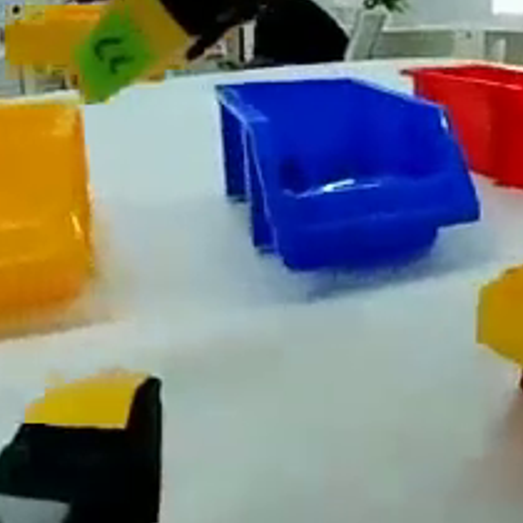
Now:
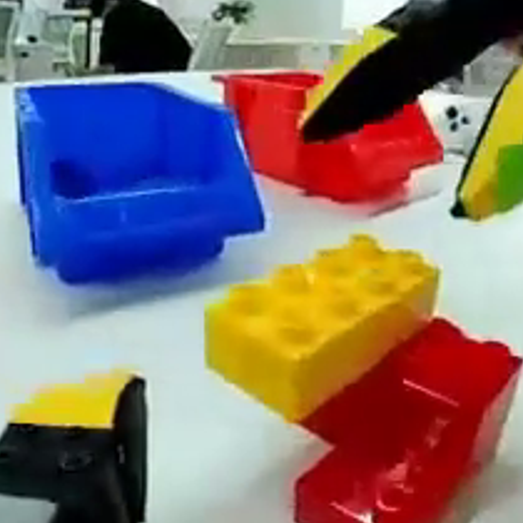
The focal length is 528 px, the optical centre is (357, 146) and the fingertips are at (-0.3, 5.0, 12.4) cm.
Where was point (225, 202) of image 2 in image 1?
[442, 194]
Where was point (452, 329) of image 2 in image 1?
out of view
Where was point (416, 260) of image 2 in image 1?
out of view
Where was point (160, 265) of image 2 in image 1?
[383, 253]
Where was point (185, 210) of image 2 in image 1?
[406, 201]
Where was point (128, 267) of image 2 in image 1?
[354, 256]
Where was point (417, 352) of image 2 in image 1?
out of view
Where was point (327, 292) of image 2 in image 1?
out of view
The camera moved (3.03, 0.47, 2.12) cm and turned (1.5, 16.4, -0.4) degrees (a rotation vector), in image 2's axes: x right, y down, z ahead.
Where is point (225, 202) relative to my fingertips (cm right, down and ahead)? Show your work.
Same point in image 1: (442, 194)
Lens distortion: too large to triangulate
Depth by eye ≈ 24.7 cm
Right of the camera = (x − centre x) × depth ÷ focal length = (225 − 357) × 24.7 ÷ 528 = -6.2 cm
Down from the camera = (y − centre y) × depth ÷ focal length = (202 − 146) × 24.7 ÷ 528 = 2.6 cm
From the fingertips = (right, down, depth) − fingertips = (-6.2, 2.6, 24.7) − (-0.3, 5.0, 12.4) = (-5.9, -2.4, 12.3) cm
If I closed now, would that point be between the fingertips? no
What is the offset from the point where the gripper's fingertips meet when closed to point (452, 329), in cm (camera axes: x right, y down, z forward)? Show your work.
Same point in image 1: out of view, so can't triangulate
Depth by eye ≈ 14.9 cm
Right of the camera ≈ 2.8 cm
Down from the camera ≈ 5.5 cm
From the fingertips = (right, down, depth) − fingertips = (2.8, 5.5, 14.9) − (-0.3, 5.0, 12.4) = (3.1, 0.5, 2.5) cm
If I closed now, would that point be between the fingertips? no
